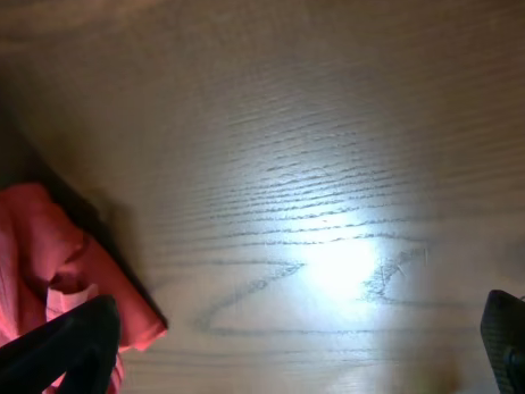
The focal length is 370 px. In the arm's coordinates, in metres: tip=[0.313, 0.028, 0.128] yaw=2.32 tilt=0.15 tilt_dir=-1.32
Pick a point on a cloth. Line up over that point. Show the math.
Cloth: pixel (17, 253)
Spot straight below the gripper: (330, 165)
Error right in the picture ≈ -0.195 m
Error up in the picture ≈ -0.056 m
Picture right, in the arm's axes = (cos(yaw), sin(yaw)) = (cos(2.32), sin(2.32)) = (-0.681, 0.732)
Picture up, in the arm's axes = (-sin(yaw), cos(yaw)) = (-0.732, -0.681)
Move = error right * picture right + error up * picture up = -0.195 * (-0.681, 0.732) + (-0.056) * (-0.732, -0.681) = (0.174, -0.105) m
Goal = tip + move = (0.313, 0.028) + (0.174, -0.105) = (0.487, -0.077) m
Length of the move = sqrt(0.174^2 + (-0.105)^2) = 0.203 m
Already lined up (within 0.02 m)? 0.203 >= 0.02, so no
